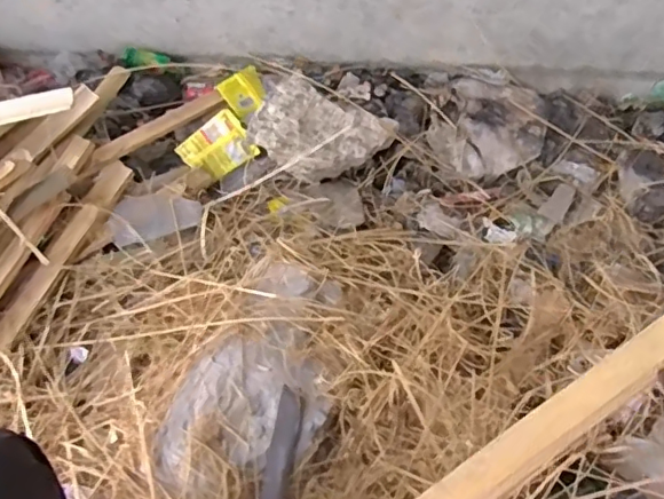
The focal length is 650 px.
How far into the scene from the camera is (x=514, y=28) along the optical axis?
46.74 inches

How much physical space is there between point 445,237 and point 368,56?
377 mm

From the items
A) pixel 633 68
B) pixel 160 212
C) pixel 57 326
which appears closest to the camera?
pixel 57 326

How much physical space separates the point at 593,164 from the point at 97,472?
0.960 meters

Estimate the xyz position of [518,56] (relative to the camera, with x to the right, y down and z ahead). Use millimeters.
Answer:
(358, -371, 1241)

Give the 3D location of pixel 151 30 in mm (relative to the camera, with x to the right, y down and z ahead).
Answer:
(-323, -393, 1156)

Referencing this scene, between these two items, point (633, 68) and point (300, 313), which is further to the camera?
point (633, 68)

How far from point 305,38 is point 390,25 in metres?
0.156

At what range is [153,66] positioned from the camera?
1.202m

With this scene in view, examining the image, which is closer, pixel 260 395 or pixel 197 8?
pixel 260 395

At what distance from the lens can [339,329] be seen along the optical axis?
867 millimetres

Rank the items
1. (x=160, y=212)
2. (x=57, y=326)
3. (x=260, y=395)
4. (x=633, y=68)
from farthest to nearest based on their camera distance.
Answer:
(x=633, y=68)
(x=160, y=212)
(x=57, y=326)
(x=260, y=395)

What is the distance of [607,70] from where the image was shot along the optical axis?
123.2cm

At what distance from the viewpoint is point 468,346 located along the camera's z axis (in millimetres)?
855

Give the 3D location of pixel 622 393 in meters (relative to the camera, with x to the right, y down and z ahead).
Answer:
(0.145, 0.072, 0.322)

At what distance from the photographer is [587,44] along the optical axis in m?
1.190

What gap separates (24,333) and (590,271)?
2.886 ft

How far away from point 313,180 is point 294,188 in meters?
0.037

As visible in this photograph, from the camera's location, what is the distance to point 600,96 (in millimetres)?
1255

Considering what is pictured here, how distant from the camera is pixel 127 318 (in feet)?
3.080

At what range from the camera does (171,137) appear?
1.156 meters

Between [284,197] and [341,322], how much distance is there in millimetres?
335

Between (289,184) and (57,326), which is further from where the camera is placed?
(289,184)
